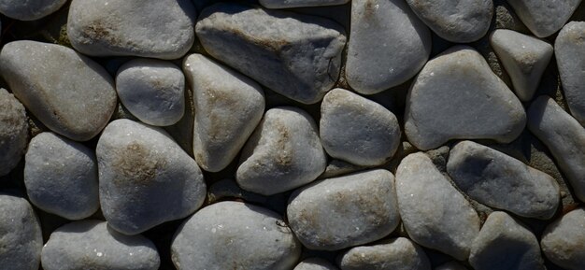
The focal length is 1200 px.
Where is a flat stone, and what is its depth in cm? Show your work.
Position in the image: (461, 102)
Opposite edges: (406, 99), (521, 106)
Size in pixels = √((521 − 406)² + (106 − 99)²) = 115 px
Physical size ≈ 16.0 cm
Distance = focal length × physical size ÷ size in pixels = 1200 × 16.0 ÷ 115 = 167.0 cm
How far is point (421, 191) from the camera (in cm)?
167.8
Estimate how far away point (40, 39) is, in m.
1.712
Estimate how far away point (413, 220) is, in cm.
168.0
